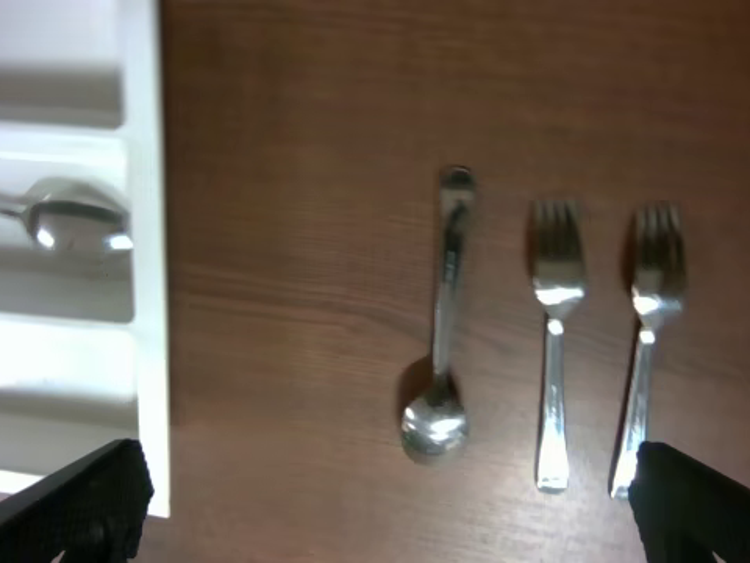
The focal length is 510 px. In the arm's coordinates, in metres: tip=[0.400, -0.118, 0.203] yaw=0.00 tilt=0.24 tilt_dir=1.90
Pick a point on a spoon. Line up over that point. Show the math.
Spoon: at (441, 343)
Where the gripper would land: (414, 264)
Gap right in the picture ≈ 0.017 m
Gap up in the picture ≈ -0.049 m
Picture right, in the arm's axes = (cos(yaw), sin(yaw)) = (cos(0.00), sin(0.00)) = (1.000, 0.000)
Picture up, in the arm's axes = (-sin(yaw), cos(yaw)) = (0.000, 1.000)
Move = gap right · picture right + gap up · picture up = 0.017 · (1.000, 0.000) + (-0.049) · (0.000, 1.000) = (0.017, -0.049) m
Goal = tip + move = (0.400, -0.118) + (0.017, -0.049) = (0.417, -0.167) m
Length of the move = √(0.017² + (-0.049)²) = 0.052 m
Lined up to begin with (within 0.02 m)? 0.052 ≥ 0.02, so no
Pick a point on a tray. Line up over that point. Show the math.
Tray: at (46, 160)
Where the gripper would land: (414, 264)
Gap right in the picture ≈ -0.222 m
Gap up in the picture ≈ 0.062 m
Picture right, in the arm's axes = (cos(yaw), sin(yaw)) = (cos(0.00), sin(0.00)) = (1.000, 0.000)
Picture up, in the arm's axes = (-sin(yaw), cos(yaw)) = (0.000, 1.000)
Move = gap right · picture right + gap up · picture up = -0.222 · (1.000, 0.000) + 0.062 · (0.000, 1.000) = (-0.222, 0.062) m
Goal = tip + move = (0.400, -0.118) + (-0.222, 0.062) = (0.178, -0.056) m
Length of the move = √((-0.222)² + 0.062²) = 0.230 m
Lined up to begin with (within 0.02 m)? 0.230 ≥ 0.02, so no
